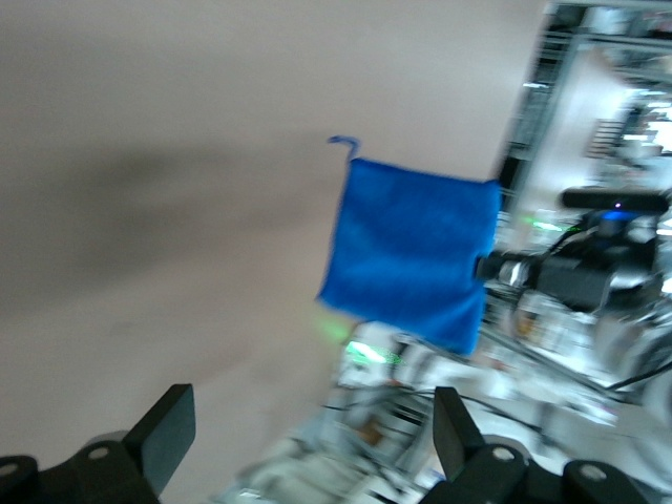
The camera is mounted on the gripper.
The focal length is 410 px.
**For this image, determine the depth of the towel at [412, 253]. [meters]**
0.405 m.

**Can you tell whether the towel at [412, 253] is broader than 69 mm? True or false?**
True.

